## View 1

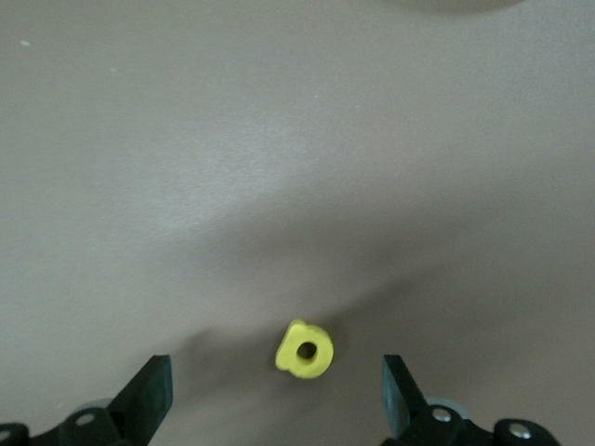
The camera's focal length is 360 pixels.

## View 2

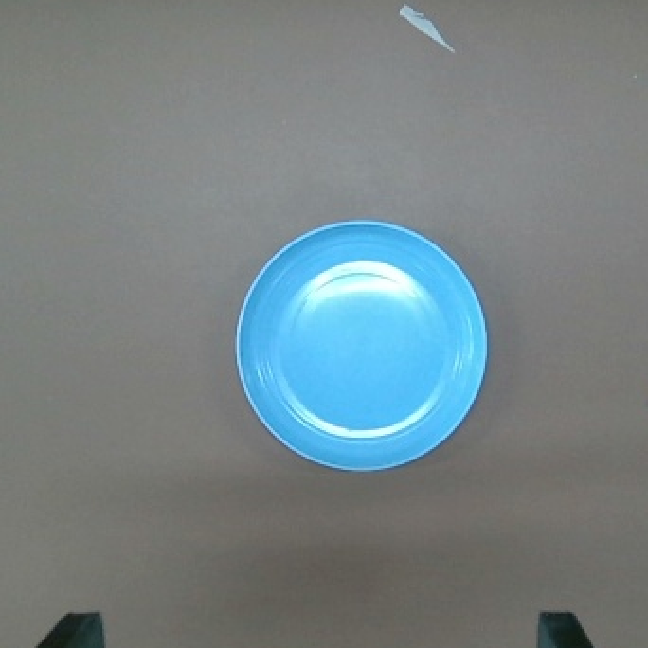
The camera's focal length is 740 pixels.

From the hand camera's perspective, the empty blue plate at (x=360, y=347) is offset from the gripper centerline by 0.03 metres up.
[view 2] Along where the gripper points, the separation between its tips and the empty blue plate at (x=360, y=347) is 0.44 metres.
